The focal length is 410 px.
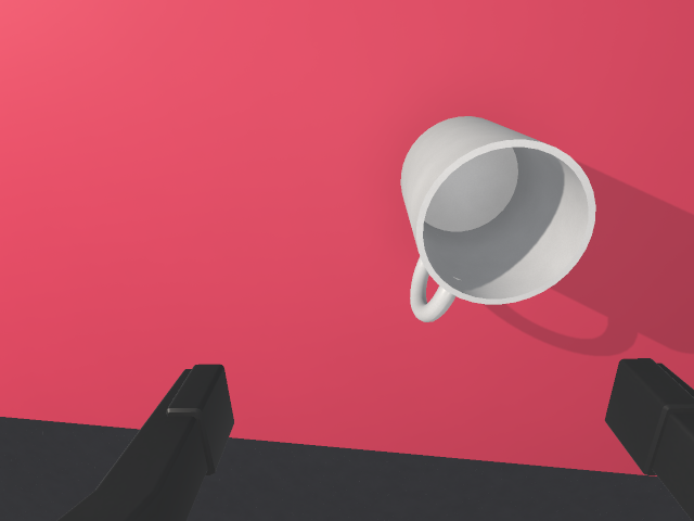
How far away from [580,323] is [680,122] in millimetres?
147

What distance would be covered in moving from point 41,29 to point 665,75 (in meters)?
0.367

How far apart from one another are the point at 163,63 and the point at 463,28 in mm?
178

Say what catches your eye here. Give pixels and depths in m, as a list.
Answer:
- mug [491,214]: 0.273 m

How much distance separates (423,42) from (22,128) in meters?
0.261

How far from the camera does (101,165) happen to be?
0.905 feet

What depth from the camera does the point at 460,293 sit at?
19.6cm

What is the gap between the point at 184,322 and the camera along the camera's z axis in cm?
32.6

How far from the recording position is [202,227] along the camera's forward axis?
0.955 feet

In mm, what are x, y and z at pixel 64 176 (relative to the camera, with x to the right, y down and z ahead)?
(-193, -57, 280)

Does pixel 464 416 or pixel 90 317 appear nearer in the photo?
pixel 90 317

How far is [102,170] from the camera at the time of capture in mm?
277

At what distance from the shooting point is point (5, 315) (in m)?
0.331

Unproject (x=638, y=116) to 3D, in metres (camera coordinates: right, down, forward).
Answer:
(0.176, -0.087, 0.248)

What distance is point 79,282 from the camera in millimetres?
315

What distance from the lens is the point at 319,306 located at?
12.36 inches

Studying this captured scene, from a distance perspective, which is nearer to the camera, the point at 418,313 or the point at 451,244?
the point at 418,313

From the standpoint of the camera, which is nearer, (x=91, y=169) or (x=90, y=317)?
(x=91, y=169)
